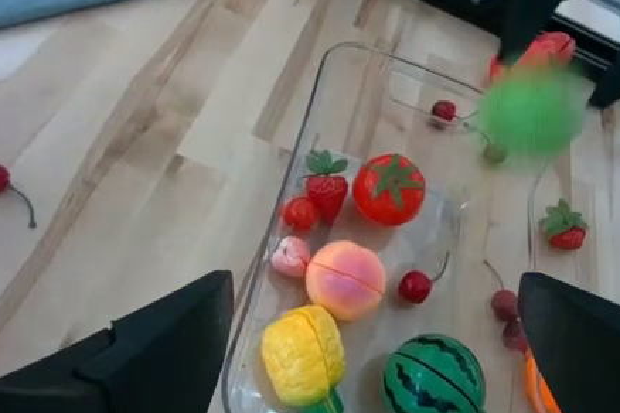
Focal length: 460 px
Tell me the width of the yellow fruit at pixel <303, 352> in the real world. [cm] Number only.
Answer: 4.7
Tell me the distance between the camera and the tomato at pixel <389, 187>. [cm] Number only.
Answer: 33.1
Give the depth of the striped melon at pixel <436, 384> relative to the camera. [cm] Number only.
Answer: 26.2
